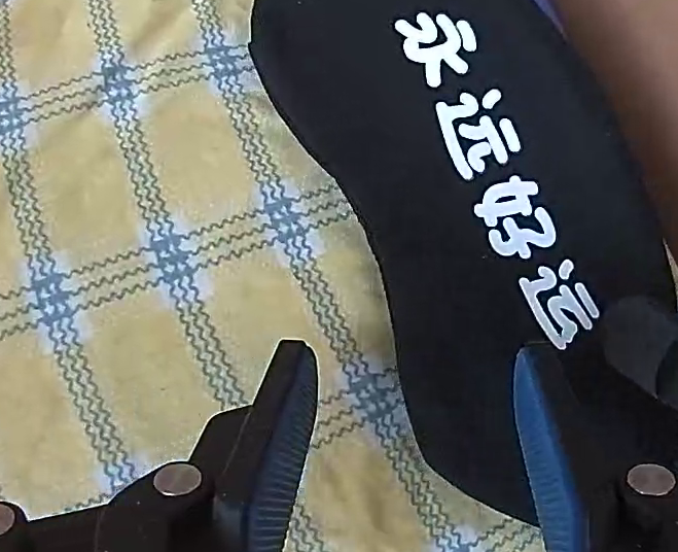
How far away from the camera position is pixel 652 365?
13.1 centimetres

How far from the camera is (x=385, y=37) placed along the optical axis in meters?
0.157

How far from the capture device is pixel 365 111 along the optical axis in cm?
15.6

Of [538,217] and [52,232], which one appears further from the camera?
[538,217]

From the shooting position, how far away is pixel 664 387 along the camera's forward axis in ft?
0.416

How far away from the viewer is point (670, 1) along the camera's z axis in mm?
191

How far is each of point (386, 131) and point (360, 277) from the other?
37 millimetres

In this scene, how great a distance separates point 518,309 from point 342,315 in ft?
0.141

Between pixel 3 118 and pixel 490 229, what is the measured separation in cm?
12.5

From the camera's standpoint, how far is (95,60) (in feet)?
0.485

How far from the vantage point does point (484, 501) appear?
14.2 cm

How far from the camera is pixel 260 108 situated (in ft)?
0.525

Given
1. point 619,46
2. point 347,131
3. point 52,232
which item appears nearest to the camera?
point 52,232

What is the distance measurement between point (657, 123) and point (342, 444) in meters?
0.167

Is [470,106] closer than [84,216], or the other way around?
[84,216]

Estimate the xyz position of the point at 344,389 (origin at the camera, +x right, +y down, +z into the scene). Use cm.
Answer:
(0.1, 2.6, 14.6)

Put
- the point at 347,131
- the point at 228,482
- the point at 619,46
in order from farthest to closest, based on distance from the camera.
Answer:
the point at 619,46 → the point at 347,131 → the point at 228,482

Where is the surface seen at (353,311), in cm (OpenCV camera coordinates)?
(0.3, 0.9, 15.2)

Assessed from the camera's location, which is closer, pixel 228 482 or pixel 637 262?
pixel 228 482

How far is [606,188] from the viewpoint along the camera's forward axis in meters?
0.163

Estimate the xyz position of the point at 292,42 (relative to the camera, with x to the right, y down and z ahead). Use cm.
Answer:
(-1.3, -6.0, 15.7)

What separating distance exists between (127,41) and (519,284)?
0.119 m

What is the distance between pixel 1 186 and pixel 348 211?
3.39 inches
